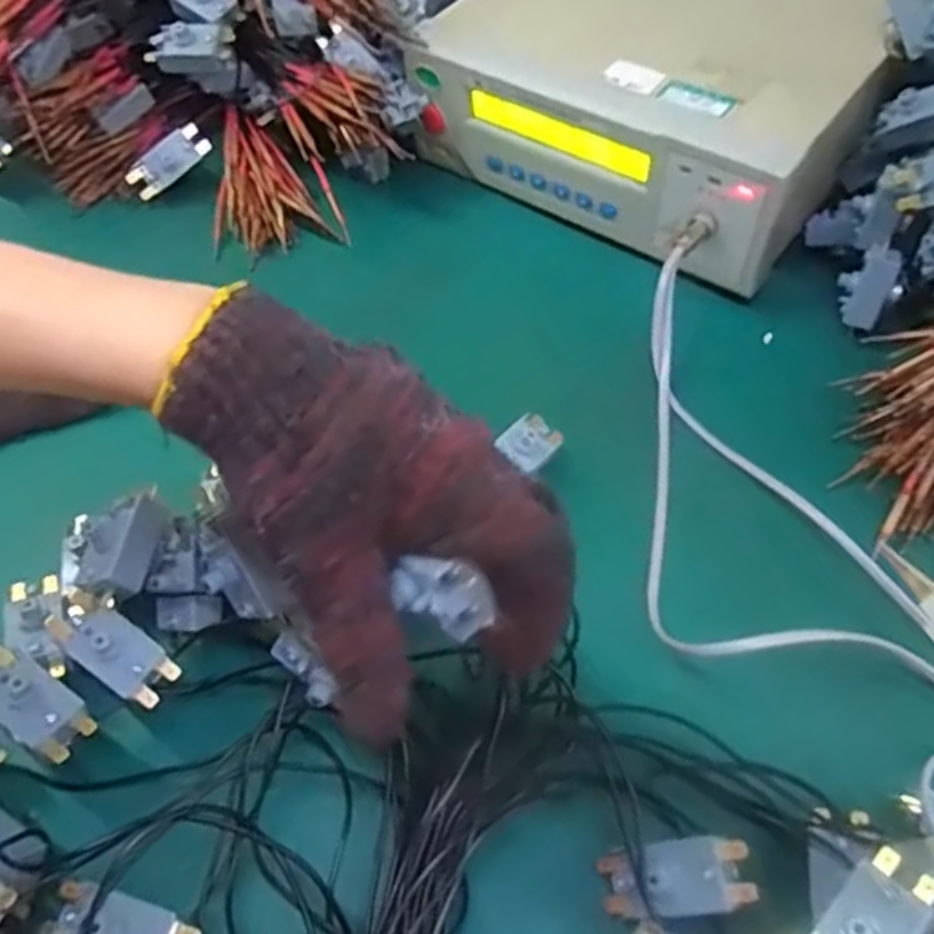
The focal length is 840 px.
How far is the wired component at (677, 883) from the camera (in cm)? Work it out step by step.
Endpoints: (604, 905), (755, 883)
Physical span ≈ 6.3 cm
Span in the image = sqrt((755 - 604)^2 + (905 - 883)^2) = 153 px
Distance from the camera = focal length * physical span / span in the image = 840 * 6.3 / 153 = 34.6 cm
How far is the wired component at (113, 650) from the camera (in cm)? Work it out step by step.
Endpoints: (48, 596), (158, 684)
Physical span ≈ 6.7 cm
Span in the image = sqrt((158 - 48)^2 + (684 - 596)^2) = 141 px
Distance from the camera = focal length * physical span / span in the image = 840 * 6.7 / 141 = 39.9 cm
